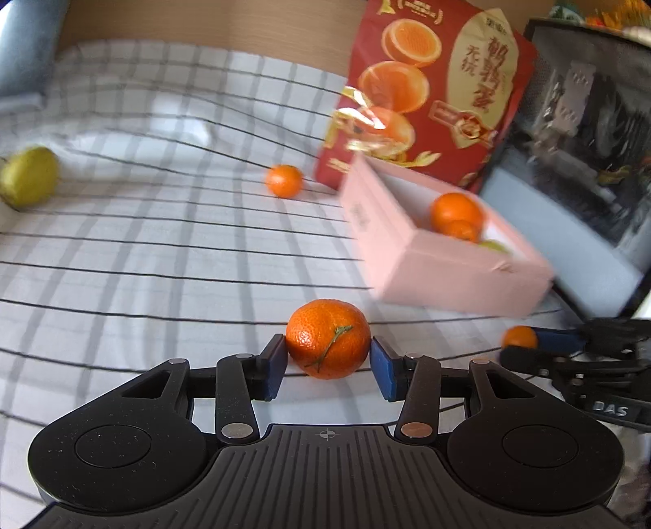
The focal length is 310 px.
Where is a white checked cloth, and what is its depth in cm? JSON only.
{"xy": [161, 250], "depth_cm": 20.6}
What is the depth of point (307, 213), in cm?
33.0
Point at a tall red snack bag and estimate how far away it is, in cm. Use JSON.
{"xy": [437, 74], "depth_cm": 31.4}
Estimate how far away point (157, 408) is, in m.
0.063
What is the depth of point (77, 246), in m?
0.177
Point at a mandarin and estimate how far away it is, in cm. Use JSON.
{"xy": [328, 333], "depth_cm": 13.3}
